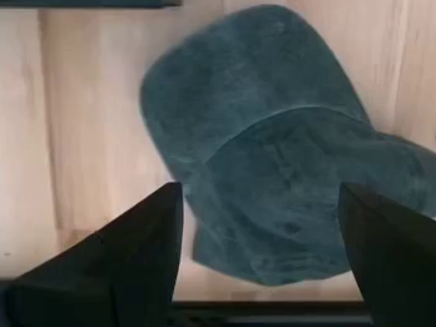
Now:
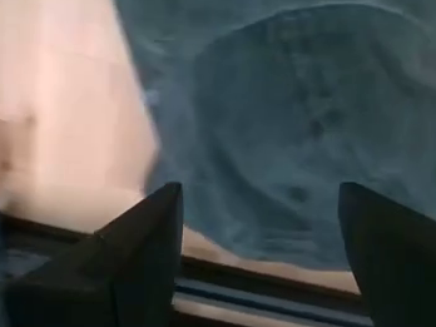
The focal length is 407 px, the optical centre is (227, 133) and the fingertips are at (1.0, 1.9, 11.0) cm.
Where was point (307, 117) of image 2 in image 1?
[281, 179]
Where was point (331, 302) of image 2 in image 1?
[340, 311]
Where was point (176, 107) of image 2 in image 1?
[203, 192]
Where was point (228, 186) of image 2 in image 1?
[246, 231]
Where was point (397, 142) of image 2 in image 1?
[332, 181]
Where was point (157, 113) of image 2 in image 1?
[193, 199]
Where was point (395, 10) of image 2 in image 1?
[317, 105]
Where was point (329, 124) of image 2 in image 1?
[294, 180]
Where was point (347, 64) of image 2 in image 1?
[295, 145]
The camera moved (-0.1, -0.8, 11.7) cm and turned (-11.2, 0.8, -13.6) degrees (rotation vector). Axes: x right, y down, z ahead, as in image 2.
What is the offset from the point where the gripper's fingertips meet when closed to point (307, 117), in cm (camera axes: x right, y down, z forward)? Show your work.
In image 1: (281, 179)
Lens distortion: small
Corrected for the turn = (281, 179) rotated by (11.2, -0.8, 13.6) degrees = (272, 111)
Disparity in x = 272 − 307 = -35 px
Pixels from centre = 272 − 227 = 45 px
Depth = (focal length × move right − pixels from centre × move ahead) / disparity = (407 × (-0.1) − 45 × 11.7) / (-35) = (-40.7 − 526.5) / (-35) = -567.2 / (-35) = 16.2 cm
Right of the camera = (x − centre x) × depth / focal length = (307 − 227) × 16.2 / 407 = 3.2 cm
Down from the camera = (y − centre y) × depth / focal length = (117 − 133) × 16.2 / 407 = -0.6 cm
Offset = (right, down, depth) − fingertips = (3.2, -0.6, 16.2) − (1.0, 1.9, 11.0) = (2.2, -2.5, 5.2) cm
Between the fingers? no
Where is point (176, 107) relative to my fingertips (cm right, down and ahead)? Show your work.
In image 1: (203, 192)
Lens distortion: small
Corrected for the turn = (203, 192) rotated by (11.2, -0.8, 13.6) degrees = (194, 105)
Disparity in x = 194 − 176 = 18 px
Pixels from centre = 194 − 227 = -33 px
Depth = (focal length × move right − pixels from centre × move ahead) / disparity = (407 × (-0.1) − (-33) × 11.7) / 18 = (-40.7 − (-386.1)) / 18 = 345.4 / 18 = 19.2 cm
Right of the camera = (x − centre x) × depth / focal length = (176 − 227) × 19.2 / 407 = -2.4 cm
Down from the camera = (y − centre y) × depth / focal length = (107 − 133) × 19.2 / 407 = -1.2 cm
Offset = (right, down, depth) − fingertips = (-2.4, -1.2, 19.2) − (1.0, 1.9, 11.0) = (-3.4, -3.1, 8.2) cm
Between the fingers? no
